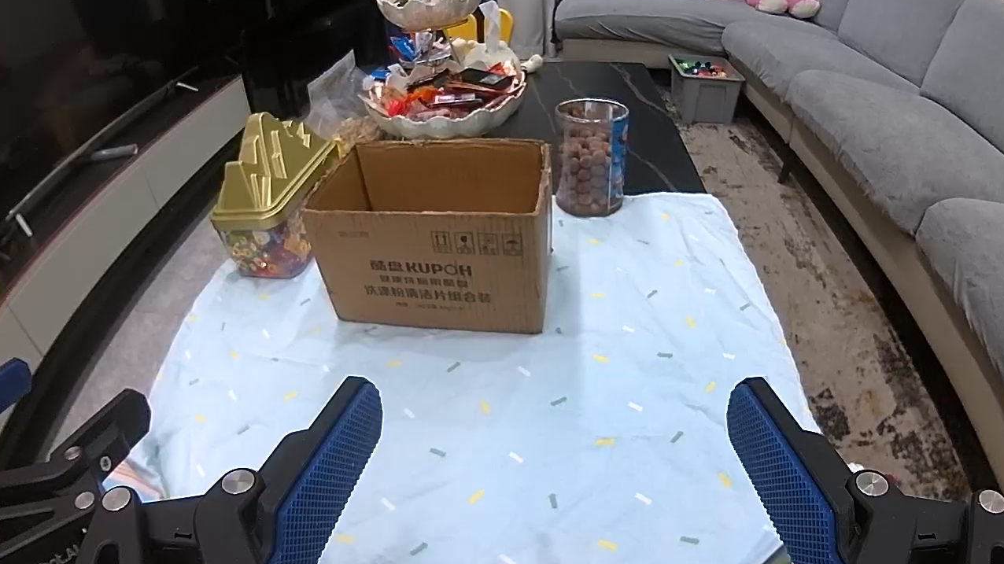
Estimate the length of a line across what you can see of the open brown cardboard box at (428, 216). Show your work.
Actual size: about 20.8 cm
Edge pixels: (423, 327), (432, 141)
Apparent size = sqrt((432 - 423)^2 + (327 - 141)^2) = 186 px
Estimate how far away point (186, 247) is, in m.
1.320
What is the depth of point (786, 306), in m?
1.073
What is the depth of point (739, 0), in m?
2.229
